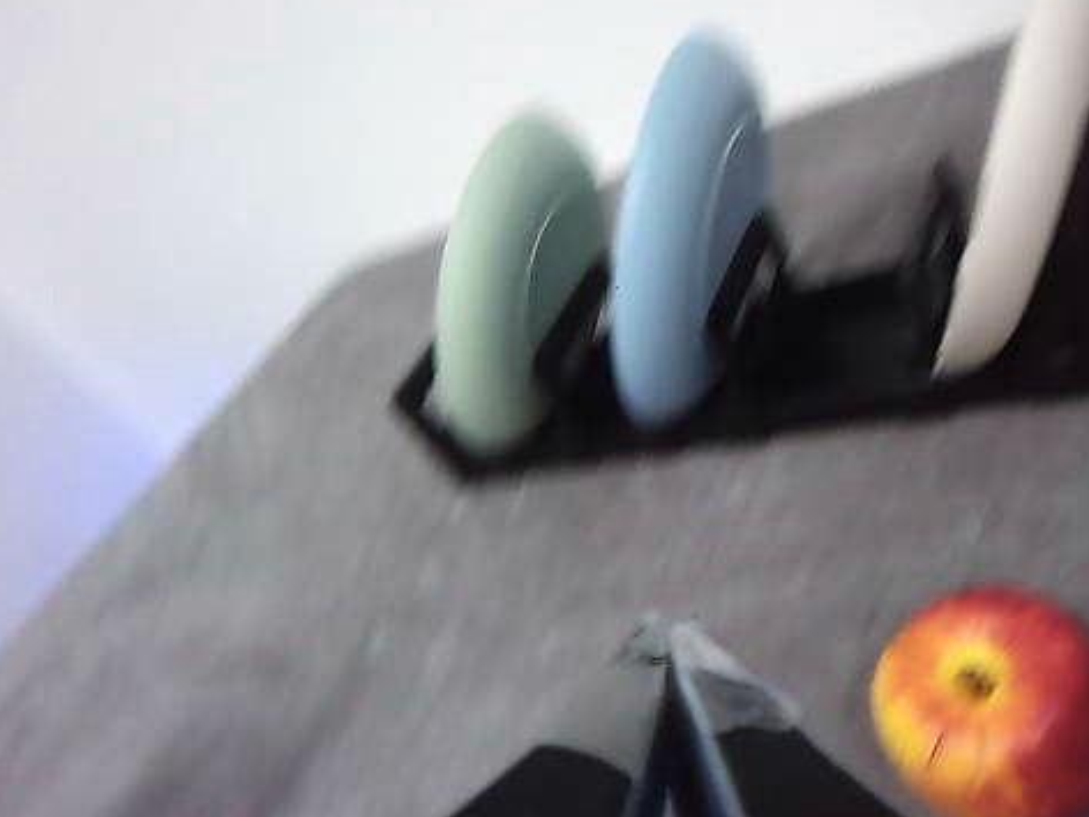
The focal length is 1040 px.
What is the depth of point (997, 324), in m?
0.419
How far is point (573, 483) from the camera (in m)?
0.603
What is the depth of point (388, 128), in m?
0.970
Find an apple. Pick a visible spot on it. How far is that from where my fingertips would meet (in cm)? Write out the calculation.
Where the fingertips would meet: pixel (670, 649), depth ≈ 13.4 cm
Apple: pixel (1000, 707), depth ≈ 29.5 cm
Forward = object depth - fingertip depth = 29.5 - 13.4 = 16.1 cm
Right of the fingertips ≈ 9.3 cm
Down from the fingertips ≈ 4.7 cm
Distance = √(forward² + right² + down²) = √(16.1² + 9.3² + 4.7²) = 19.2 cm
